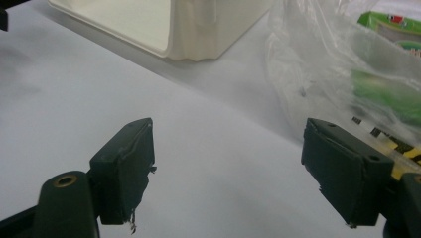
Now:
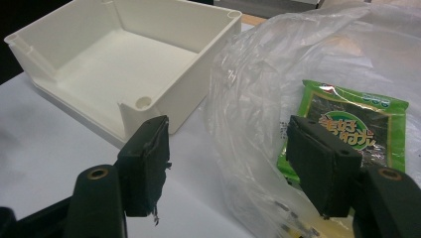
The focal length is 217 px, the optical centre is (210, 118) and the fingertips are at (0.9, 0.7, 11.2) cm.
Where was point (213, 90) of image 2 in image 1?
out of view
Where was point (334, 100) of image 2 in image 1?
[403, 31]
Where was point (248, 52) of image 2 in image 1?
out of view
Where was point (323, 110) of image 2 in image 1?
[392, 39]
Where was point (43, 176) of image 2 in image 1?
[60, 93]
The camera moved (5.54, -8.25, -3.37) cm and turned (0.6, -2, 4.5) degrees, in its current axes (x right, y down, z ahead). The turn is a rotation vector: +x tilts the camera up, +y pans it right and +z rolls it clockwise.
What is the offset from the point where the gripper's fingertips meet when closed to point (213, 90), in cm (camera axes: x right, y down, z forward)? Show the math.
Match in image 1: out of view, so can't triangulate
Depth by eye ≈ 17.6 cm
Right of the camera = (x - centre x) × depth / focal length = (213 - 210) × 17.6 / 217 = 0.2 cm
Down from the camera = (y - centre y) × depth / focal length = (90 - 118) × 17.6 / 217 = -2.3 cm
From the fingertips = (right, down, depth) - fingertips = (0.2, -2.3, 17.6) - (0.9, 0.7, 11.2) = (-0.7, -3.0, 6.4) cm
Would closing now pinch that exact spot? no
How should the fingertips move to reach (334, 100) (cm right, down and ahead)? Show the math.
Match in image 1: (403, 31)
Lens distortion: small
With the camera's turn undone = (403, 31) rotated by (-0.6, 2, -4.5) degrees = (408, 15)
Shift in y = 15 - 100 = -85 px
Pixels from centre = 15 - 118 = -103 px
Depth = (focal length × move down - pixels from centre × move ahead) / shift = (217 × (-8.25) - (-103) × (-3.37)) / (-85) = (-1790.25 - 347.11) / (-85) = -2137.36 / (-85) = 25.1 cm
Right of the camera = (x - centre x) × depth / focal length = (334 - 210) × 25.1 / 217 = 14.3 cm
Down from the camera = (y - centre y) × depth / focal length = (100 - 118) × 25.1 / 217 = -2.1 cm
From the fingertips = (right, down, depth) - fingertips = (14.3, -2.1, 25.1) - (0.9, 0.7, 11.2) = (13.4, -2.8, 13.9) cm
Would closing now pinch that exact spot? no
